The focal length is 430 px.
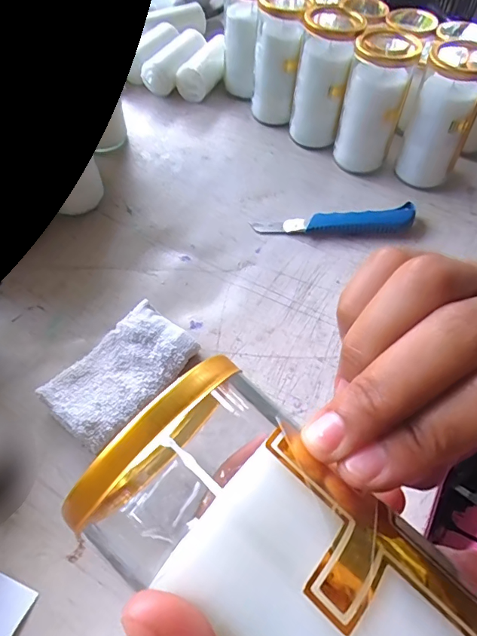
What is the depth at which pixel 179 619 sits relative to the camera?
0.096 metres

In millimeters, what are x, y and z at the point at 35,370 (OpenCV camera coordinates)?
(-179, 46, 382)

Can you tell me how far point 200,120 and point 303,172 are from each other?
17.4 cm

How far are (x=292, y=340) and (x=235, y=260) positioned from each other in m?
0.115

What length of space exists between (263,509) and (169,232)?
411 mm

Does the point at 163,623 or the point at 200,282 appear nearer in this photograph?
the point at 163,623

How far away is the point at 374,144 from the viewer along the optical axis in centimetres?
51.5

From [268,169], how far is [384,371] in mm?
480

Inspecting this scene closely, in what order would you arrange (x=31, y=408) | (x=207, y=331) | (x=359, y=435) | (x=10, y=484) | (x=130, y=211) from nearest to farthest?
(x=359, y=435)
(x=10, y=484)
(x=31, y=408)
(x=207, y=331)
(x=130, y=211)

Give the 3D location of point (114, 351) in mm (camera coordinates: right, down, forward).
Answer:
(-108, 29, 378)

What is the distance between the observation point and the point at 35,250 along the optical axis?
0.458 m

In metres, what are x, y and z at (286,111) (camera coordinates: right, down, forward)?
(0.065, -0.278, 0.586)

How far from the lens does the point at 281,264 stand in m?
0.461

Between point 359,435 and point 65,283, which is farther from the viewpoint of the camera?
point 65,283

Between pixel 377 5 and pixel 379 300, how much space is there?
2.166ft

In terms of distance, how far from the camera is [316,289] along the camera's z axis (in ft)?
1.449

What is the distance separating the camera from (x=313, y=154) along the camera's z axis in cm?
56.8

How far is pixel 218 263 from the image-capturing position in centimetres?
46.1

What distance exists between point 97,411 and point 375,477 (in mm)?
272

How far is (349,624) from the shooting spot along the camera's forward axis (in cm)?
9.7

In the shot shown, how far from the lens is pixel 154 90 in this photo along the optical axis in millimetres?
618

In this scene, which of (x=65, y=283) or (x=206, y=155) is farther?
(x=206, y=155)

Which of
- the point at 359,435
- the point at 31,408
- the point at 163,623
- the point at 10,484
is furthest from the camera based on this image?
the point at 31,408
